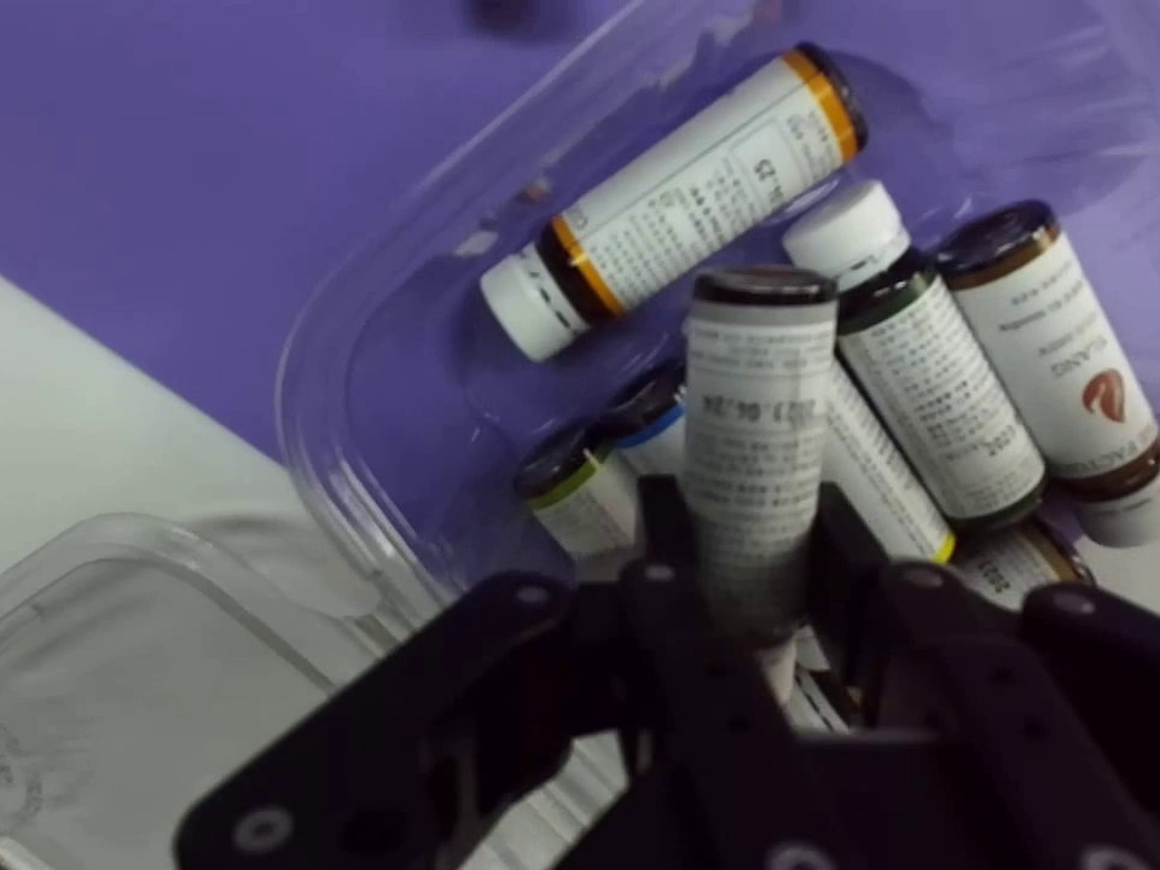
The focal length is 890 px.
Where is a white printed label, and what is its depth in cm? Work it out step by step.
Pixel: (760, 410)
Endpoints: (685, 467), (819, 471)
Size in pixels = √((819 - 685)² + (471 - 467)²) = 134 px
Physical size ≈ 2.2 cm
Distance from the camera = focal length × physical size / size in pixels = 890 × 2.2 / 134 = 14.6 cm
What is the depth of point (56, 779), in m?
0.242
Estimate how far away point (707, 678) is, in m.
0.096
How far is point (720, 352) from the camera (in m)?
0.143
